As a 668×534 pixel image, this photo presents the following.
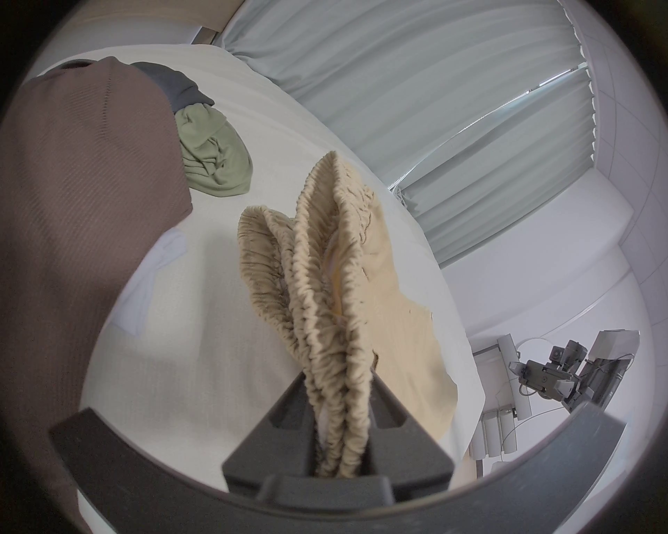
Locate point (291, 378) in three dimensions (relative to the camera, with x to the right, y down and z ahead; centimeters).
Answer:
(-3.6, 9.4, 13.6)

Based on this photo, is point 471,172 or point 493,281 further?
point 493,281

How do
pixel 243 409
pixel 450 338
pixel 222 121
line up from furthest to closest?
pixel 450 338 → pixel 222 121 → pixel 243 409

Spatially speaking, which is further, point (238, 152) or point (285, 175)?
point (285, 175)

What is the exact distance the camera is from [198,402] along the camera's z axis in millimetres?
80

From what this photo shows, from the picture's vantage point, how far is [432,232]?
64.27 inches

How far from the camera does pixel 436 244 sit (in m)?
1.74

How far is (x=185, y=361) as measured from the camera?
0.286 ft

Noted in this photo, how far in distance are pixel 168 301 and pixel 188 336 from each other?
1.10 inches

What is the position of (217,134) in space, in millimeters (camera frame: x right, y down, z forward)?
(-126, -144, 147)

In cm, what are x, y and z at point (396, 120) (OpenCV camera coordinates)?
(37.4, -88.2, 87.0)

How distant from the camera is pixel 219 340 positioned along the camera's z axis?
0.363ft

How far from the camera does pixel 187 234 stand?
4.96 inches

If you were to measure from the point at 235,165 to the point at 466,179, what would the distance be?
1618mm

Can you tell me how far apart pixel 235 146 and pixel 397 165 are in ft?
4.08

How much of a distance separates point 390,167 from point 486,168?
2.674 feet

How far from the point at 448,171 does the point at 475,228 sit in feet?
2.69

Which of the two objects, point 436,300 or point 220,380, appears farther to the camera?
point 436,300

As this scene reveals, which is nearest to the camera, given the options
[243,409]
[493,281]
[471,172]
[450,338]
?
[243,409]

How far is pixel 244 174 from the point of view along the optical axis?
176 mm

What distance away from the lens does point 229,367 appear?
0.349 feet

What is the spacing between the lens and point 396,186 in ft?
4.14

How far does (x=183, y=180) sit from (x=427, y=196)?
5.164 ft
